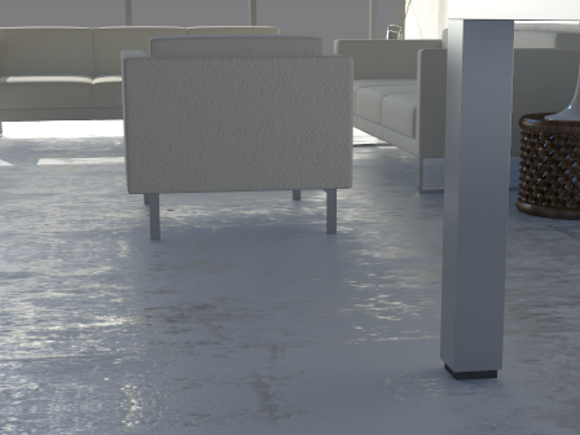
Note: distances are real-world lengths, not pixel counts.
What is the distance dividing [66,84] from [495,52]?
4.51 m

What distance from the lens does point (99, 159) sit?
593cm

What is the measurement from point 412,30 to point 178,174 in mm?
4537

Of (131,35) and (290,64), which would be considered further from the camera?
(131,35)

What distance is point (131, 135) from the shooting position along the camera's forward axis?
146 inches

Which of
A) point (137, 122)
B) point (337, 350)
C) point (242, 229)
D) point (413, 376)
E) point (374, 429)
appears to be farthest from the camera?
point (242, 229)

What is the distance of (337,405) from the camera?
2.17 metres

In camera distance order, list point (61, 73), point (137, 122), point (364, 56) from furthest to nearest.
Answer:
point (61, 73), point (364, 56), point (137, 122)

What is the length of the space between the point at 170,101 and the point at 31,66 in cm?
346

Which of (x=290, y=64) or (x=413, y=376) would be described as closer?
(x=413, y=376)

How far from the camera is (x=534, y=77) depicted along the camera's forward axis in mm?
4709

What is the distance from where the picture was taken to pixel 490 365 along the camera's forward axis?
2311 millimetres

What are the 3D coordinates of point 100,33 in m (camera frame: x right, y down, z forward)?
(-1.14, -1.10, 6.96)

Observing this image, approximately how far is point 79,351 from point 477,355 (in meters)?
0.87

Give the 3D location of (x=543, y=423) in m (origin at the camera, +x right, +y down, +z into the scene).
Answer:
(0.46, 0.37, 2.06)

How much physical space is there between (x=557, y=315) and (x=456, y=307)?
24.8 inches

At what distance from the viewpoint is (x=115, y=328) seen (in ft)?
8.93

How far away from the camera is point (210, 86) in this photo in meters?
3.73

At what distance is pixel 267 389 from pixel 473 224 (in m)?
0.52

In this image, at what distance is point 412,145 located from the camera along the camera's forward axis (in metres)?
4.80

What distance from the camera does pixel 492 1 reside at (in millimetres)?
2011

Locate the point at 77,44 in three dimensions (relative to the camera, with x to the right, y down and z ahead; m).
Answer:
(-1.27, -1.03, 6.95)

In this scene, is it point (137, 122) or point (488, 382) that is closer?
point (488, 382)
